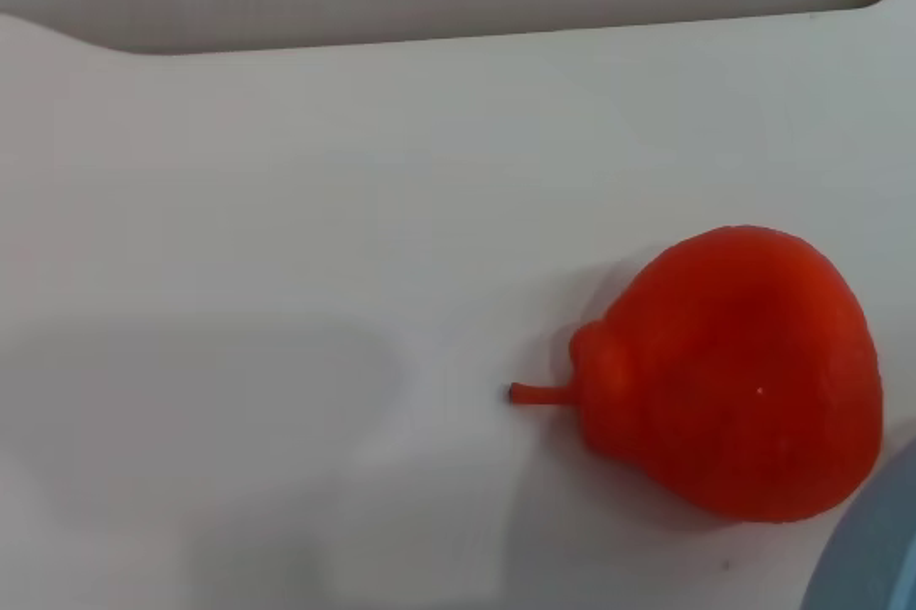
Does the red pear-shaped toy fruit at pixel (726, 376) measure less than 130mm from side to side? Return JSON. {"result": true}
